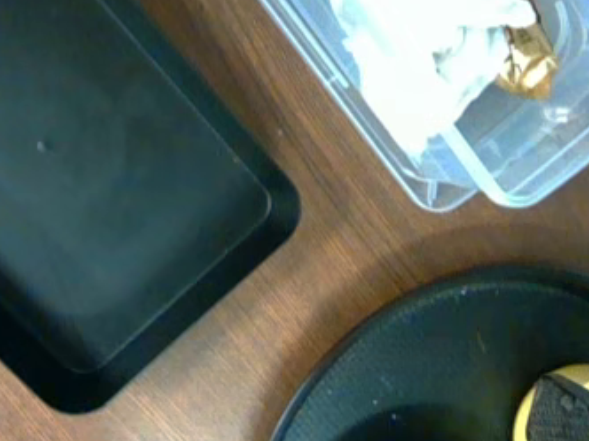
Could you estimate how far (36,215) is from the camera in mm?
339

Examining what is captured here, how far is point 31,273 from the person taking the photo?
1.120ft

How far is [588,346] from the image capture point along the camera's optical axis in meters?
0.437

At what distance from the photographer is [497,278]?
1.337 feet

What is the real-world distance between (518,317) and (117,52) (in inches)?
12.83

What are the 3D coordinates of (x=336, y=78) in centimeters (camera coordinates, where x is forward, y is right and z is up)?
(37.2, 2.6, 9.1)

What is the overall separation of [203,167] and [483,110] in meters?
0.195

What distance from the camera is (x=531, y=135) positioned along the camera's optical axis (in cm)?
40.5

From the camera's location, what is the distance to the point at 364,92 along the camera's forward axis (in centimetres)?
37.2

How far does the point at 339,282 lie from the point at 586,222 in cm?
19.0

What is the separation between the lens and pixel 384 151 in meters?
0.386

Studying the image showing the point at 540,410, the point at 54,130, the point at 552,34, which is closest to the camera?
the point at 540,410

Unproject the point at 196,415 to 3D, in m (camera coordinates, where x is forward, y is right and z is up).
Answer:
(0.376, -0.065, -0.128)

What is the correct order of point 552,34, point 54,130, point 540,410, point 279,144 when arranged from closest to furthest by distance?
point 540,410 < point 54,130 < point 279,144 < point 552,34

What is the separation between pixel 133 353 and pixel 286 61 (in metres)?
0.208

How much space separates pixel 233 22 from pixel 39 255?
18.8 centimetres

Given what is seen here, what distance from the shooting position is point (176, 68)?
1.132ft

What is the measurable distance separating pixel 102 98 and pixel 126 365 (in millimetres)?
164

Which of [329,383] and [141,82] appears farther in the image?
[329,383]

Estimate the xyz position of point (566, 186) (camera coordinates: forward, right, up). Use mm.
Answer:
(425, 194, 24)

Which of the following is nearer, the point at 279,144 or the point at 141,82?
the point at 141,82

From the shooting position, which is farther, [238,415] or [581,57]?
[581,57]

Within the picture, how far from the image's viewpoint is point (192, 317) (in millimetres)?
350
